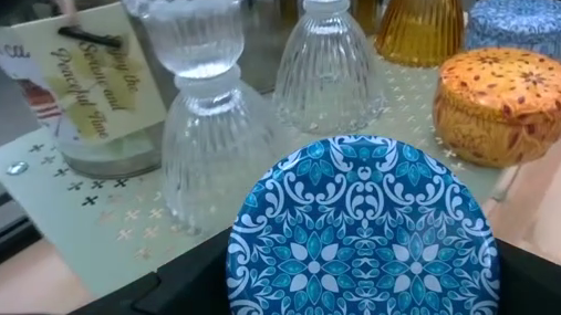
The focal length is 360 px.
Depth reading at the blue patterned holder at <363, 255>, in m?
0.082
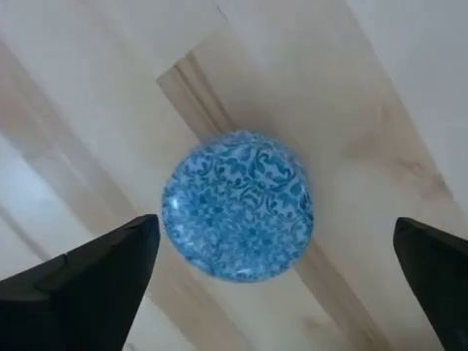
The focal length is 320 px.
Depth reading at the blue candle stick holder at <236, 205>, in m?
0.123
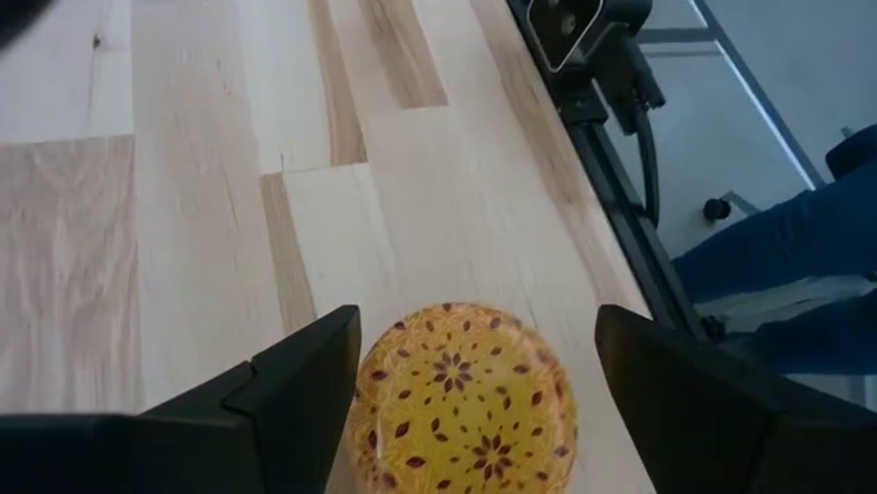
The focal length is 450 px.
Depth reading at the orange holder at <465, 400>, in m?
0.116
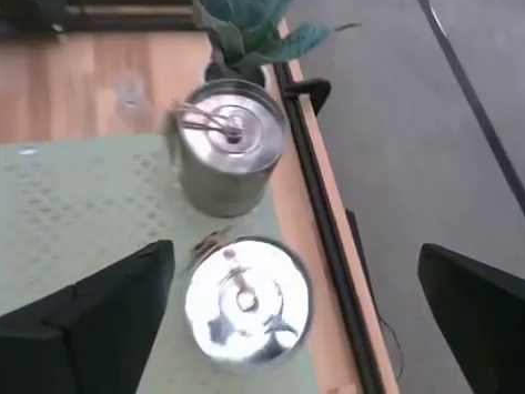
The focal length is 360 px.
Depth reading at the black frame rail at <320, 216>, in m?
0.490
